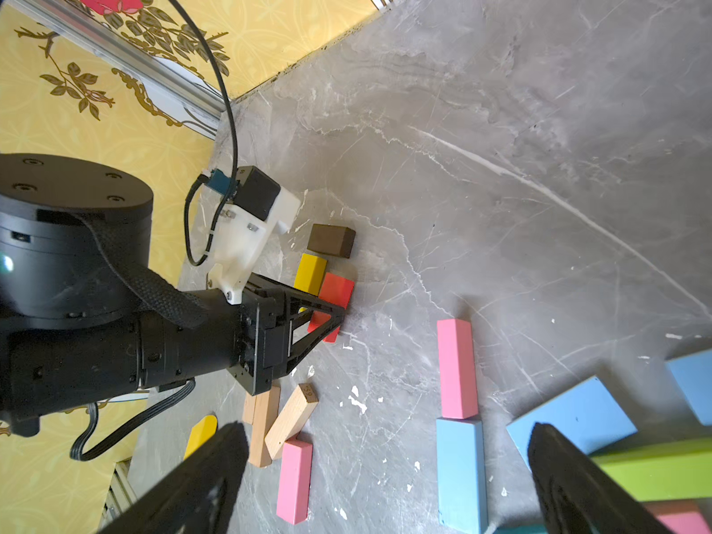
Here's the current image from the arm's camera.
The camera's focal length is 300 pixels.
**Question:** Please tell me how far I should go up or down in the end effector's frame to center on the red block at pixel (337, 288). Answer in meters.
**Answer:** The up/down offset of the red block at pixel (337, 288) from the tool axis, in the gripper's frame, is 0.065 meters down.

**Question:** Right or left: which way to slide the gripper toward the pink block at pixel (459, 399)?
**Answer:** Right, judging by the image.

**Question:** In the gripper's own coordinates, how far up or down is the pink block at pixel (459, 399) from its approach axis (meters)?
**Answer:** The gripper's vertical error to the pink block at pixel (459, 399), expressed in its own frame, is 0.071 meters down.

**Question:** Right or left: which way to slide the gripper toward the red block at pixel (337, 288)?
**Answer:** Left, judging by the image.

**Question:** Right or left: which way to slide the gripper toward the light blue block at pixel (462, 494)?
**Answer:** Right, judging by the image.

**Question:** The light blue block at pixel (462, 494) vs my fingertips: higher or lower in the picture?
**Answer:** In the picture, the light blue block at pixel (462, 494) appears lower than the fingertips.

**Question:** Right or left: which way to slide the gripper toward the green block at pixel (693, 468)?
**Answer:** Right, judging by the image.

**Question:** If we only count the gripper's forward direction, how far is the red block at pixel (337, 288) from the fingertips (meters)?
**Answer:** Approx. 0.201 meters.

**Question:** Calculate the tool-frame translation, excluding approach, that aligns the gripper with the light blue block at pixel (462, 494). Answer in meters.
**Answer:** Move the gripper 0.052 meters right and 0.121 meters down.

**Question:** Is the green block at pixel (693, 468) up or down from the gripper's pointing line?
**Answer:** For pointing at the green block at pixel (693, 468), the required vertical shift in the tool frame is down.

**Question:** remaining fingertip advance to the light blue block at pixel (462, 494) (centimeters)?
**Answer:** Around 5.1 centimeters forward.

